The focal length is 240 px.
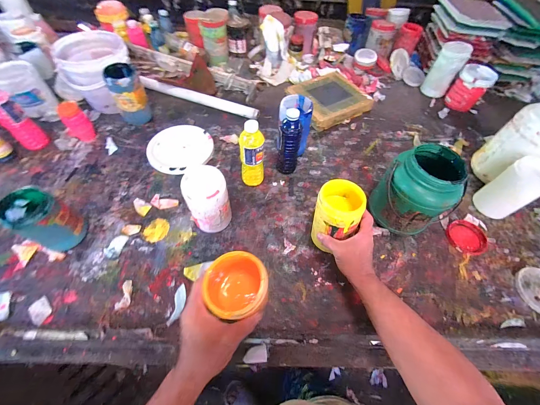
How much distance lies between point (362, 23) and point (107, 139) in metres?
1.091

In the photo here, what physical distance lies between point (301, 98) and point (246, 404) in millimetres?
1314

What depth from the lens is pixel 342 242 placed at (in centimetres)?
49.9

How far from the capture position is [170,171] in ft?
2.362

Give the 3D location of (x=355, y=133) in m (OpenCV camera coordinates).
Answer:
(0.303, -0.245, 0.848)

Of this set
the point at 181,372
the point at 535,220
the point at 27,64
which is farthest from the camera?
the point at 27,64

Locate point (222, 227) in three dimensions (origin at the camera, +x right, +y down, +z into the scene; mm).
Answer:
(-119, 62, 614)

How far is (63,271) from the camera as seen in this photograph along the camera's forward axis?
574 mm

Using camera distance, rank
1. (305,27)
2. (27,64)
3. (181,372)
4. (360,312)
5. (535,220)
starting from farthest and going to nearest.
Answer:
(305,27), (27,64), (535,220), (360,312), (181,372)

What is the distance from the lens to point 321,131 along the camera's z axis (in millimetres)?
845

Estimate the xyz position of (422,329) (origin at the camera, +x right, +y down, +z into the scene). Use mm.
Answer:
(245, 203, 389)

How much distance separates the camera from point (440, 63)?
89.6 centimetres

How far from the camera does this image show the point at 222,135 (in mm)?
822

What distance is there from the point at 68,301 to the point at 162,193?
0.314 m

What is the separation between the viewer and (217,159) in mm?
770

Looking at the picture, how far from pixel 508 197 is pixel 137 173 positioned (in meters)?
1.034

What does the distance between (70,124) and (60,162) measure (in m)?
0.116

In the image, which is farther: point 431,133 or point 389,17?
point 389,17

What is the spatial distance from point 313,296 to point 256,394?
2.974ft

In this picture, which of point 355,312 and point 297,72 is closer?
point 355,312

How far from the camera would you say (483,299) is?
22.08 inches

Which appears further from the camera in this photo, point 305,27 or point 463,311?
point 305,27

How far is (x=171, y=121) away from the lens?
846 millimetres
